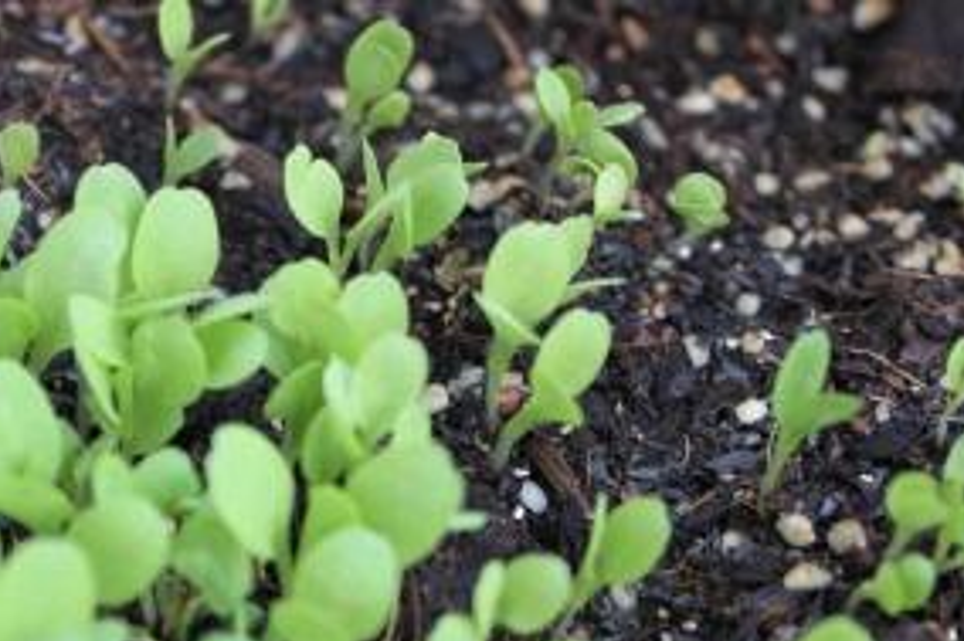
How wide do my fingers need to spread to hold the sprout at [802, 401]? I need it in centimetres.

1.1 cm

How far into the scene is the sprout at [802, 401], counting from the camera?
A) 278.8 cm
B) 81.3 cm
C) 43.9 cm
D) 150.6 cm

C

